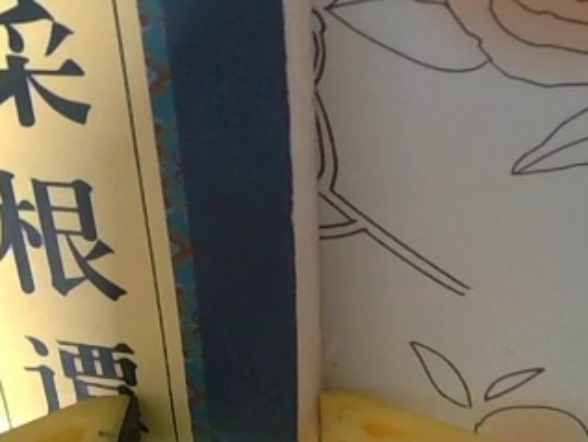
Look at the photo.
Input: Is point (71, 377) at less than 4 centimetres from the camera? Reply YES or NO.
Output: NO
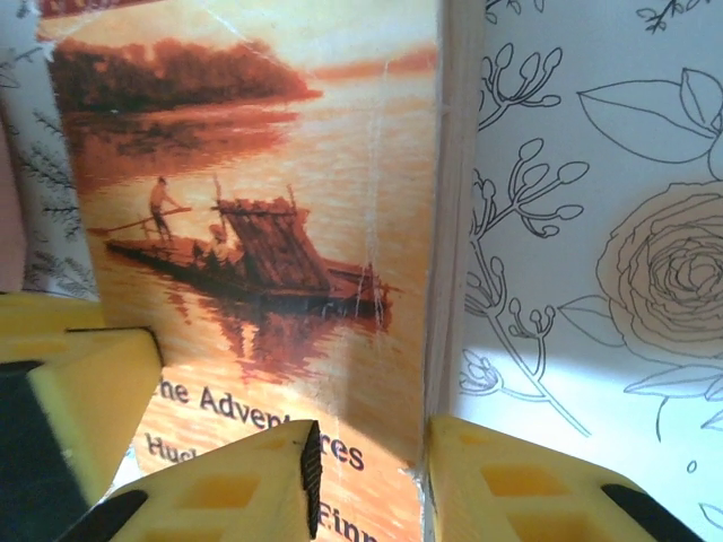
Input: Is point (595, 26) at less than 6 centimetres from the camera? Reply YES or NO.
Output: NO
